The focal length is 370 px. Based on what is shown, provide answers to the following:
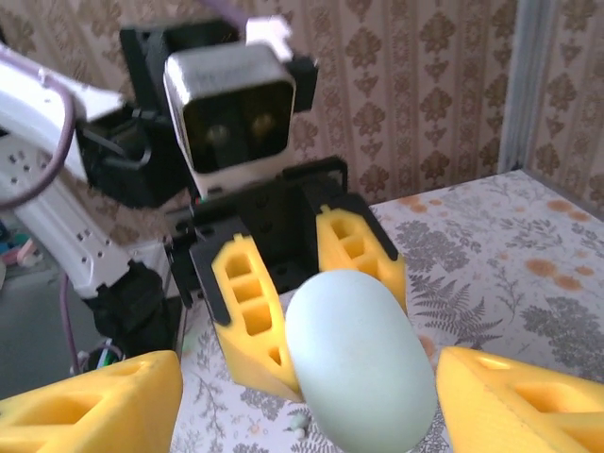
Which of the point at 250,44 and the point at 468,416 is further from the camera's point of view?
the point at 250,44

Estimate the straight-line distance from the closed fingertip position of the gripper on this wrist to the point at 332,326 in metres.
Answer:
0.022

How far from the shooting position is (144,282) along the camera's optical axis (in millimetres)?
473

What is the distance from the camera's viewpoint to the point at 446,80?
0.733m

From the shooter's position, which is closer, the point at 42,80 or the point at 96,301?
the point at 42,80

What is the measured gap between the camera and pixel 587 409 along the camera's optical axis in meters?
0.064

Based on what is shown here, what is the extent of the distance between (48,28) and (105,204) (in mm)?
318

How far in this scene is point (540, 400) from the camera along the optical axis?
0.072 metres

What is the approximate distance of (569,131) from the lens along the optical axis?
0.685 m

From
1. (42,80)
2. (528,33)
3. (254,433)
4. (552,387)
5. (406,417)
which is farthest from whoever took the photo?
(528,33)

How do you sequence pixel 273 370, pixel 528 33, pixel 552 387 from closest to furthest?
pixel 552 387, pixel 273 370, pixel 528 33

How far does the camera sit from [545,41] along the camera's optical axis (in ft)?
2.248

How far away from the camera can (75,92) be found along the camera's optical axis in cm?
29.0

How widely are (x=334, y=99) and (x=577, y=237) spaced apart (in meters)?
0.482

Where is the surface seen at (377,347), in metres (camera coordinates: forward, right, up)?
(0.110, 0.022, -0.036)

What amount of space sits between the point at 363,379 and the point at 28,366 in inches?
26.13

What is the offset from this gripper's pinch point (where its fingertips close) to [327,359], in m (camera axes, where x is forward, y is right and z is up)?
(0.015, 0.006, -0.004)

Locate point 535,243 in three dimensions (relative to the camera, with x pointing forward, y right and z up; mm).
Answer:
(592, 374, -27)

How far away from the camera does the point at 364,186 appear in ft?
2.727

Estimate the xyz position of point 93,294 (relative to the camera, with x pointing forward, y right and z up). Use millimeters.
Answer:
(435, -251, -82)

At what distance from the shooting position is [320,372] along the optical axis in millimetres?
108

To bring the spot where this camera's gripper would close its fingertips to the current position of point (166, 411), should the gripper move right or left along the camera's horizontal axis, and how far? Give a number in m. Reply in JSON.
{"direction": "left", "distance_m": 0.034}

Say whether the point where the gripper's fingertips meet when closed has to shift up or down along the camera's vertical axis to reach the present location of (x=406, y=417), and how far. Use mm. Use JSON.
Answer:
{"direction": "down", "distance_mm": 19}

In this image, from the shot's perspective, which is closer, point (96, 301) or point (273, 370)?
point (273, 370)

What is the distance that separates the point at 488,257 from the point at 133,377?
60.6cm

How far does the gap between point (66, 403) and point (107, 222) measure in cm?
79.5

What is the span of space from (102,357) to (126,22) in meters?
0.536
